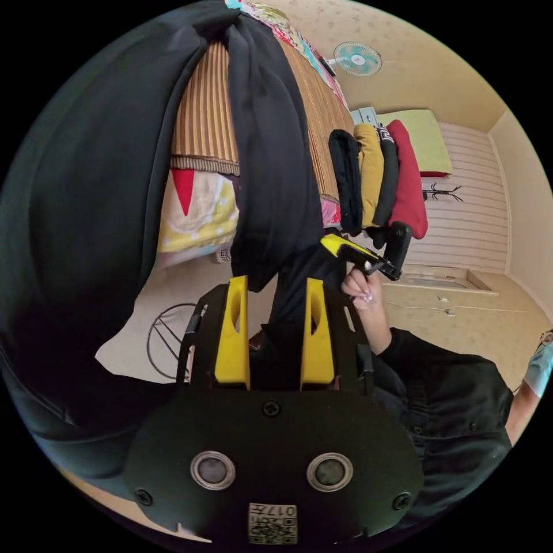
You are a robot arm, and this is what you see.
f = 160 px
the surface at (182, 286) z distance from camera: 0.768 m
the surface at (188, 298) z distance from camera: 0.795 m
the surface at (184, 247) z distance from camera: 0.163 m
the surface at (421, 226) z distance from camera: 0.474 m
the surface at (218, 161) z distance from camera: 0.142 m
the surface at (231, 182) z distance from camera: 0.166 m
